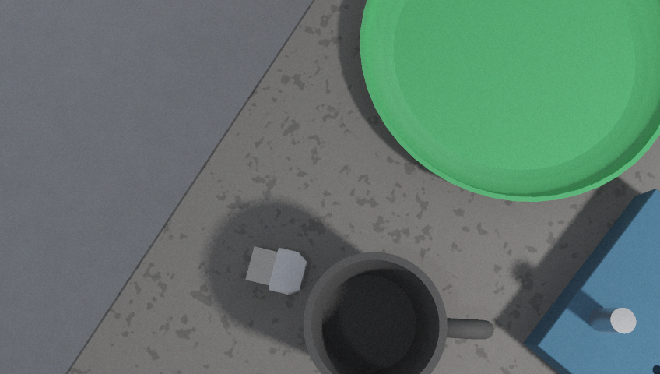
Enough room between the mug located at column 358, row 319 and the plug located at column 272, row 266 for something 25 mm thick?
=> nope
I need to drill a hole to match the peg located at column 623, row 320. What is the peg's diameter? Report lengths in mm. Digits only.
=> 13
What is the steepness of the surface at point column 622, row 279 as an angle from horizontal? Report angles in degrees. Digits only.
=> 0
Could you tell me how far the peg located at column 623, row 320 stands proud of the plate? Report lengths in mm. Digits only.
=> 27
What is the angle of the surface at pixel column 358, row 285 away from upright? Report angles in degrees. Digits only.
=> 90
